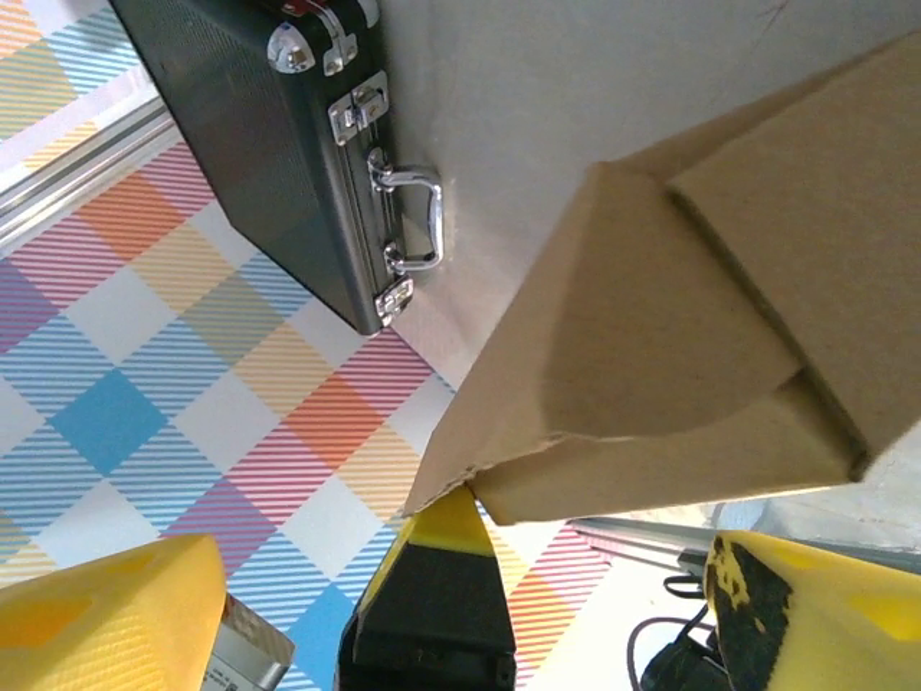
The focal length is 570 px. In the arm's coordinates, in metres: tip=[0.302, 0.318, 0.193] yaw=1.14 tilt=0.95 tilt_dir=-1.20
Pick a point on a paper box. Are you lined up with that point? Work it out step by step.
Paper box: pixel (691, 317)
Going straight down, the gripper lands at: (918, 48)
Offset right in the image ≈ 0.004 m
Offset up in the image ≈ 0.026 m, ignoring height (the point only appears below the landing spot because of the viewpoint)
Image right, in the arm's axes = (cos(yaw), sin(yaw)) = (cos(1.14), sin(1.14)) = (0.418, 0.909)
Image up, in the arm's axes = (-sin(yaw), cos(yaw)) = (-0.909, 0.418)
Move = offset right × image right + offset up × image up = 0.004 × (0.418, 0.909) + 0.026 × (-0.909, 0.418) = (-0.022, 0.015) m
Goal = tip + move = (0.302, 0.318) + (-0.022, 0.015) = (0.280, 0.333) m
Length of the move = √((-0.022)² + 0.015²) = 0.027 m
Lined up (within 0.02 m)? 0.027 ≥ 0.02, so no
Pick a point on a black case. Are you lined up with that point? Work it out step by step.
Black case: pixel (259, 159)
Going straight down, the gripper lands at: (918, 48)
Offset right in the image ≈ -0.283 m
Offset up in the image ≈ -0.167 m
Image right, in the arm's axes = (cos(yaw), sin(yaw)) = (cos(1.14), sin(1.14)) = (0.418, 0.909)
Image up, in the arm's axes = (-sin(yaw), cos(yaw)) = (-0.909, 0.418)
Move = offset right × image right + offset up × image up = -0.283 × (0.418, 0.909) + (-0.167) × (-0.909, 0.418) = (0.034, -0.327) m
Goal = tip + move = (0.302, 0.318) + (0.034, -0.327) = (0.336, -0.009) m
Length of the move = √(0.034² + (-0.327)²) = 0.329 m
Lined up (within 0.02 m)? 0.329 ≥ 0.02, so no
